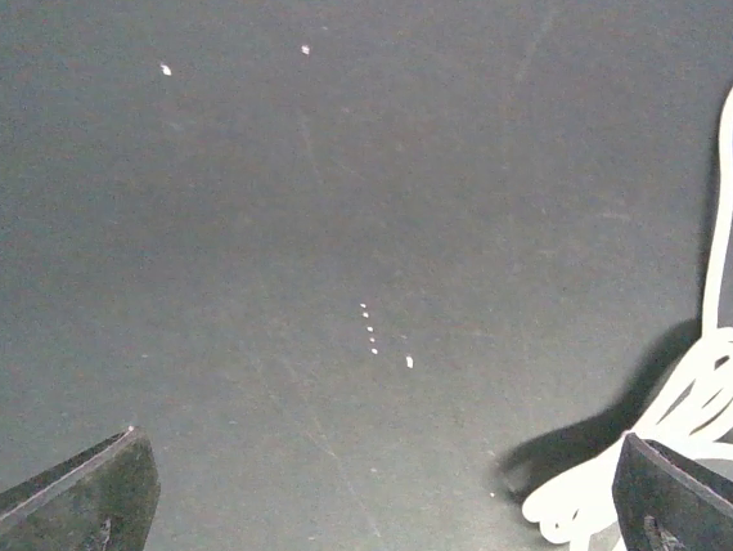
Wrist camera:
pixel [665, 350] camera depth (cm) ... 30
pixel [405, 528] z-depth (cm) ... 26
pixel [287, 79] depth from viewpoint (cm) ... 32
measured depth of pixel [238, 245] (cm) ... 29
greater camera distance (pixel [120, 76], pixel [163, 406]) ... pixel [120, 76]
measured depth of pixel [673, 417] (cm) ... 29
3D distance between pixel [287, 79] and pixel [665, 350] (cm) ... 29
